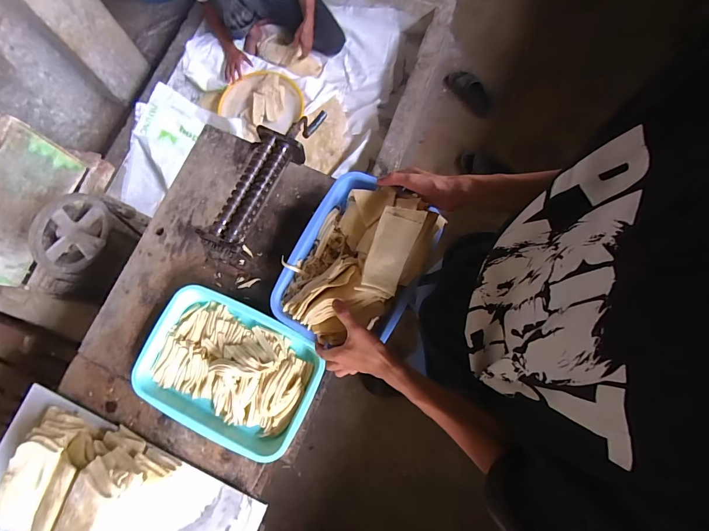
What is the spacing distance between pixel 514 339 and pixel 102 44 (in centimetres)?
193.6

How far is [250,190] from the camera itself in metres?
0.47

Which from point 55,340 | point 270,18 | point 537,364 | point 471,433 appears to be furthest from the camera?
point 270,18

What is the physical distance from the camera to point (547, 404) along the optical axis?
1.031 feet

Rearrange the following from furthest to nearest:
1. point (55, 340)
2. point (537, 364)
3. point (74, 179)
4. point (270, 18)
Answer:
point (270, 18), point (55, 340), point (74, 179), point (537, 364)

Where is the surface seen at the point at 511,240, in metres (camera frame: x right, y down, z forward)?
(0.180, -0.029, 0.399)

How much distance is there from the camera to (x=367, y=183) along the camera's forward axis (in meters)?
0.66

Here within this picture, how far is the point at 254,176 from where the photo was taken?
1.536 feet

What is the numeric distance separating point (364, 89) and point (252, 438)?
1617mm

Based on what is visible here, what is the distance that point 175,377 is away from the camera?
2.123 ft

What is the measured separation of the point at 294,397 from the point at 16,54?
1761 millimetres

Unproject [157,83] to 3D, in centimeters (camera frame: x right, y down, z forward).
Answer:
(-85.5, -79.2, 151.3)

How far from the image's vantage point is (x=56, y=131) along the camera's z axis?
157.9 centimetres

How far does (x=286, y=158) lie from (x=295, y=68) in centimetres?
142.9

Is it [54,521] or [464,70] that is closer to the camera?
[54,521]

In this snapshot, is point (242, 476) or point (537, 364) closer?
point (537, 364)

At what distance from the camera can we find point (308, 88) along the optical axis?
1642 millimetres

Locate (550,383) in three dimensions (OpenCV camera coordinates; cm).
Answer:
(16.2, 9.8, 29.0)

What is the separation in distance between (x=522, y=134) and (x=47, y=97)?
2.35 metres

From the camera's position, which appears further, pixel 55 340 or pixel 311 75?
pixel 311 75

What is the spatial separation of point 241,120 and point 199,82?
0.35m

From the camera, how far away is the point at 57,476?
542mm

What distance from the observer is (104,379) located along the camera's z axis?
0.67 metres
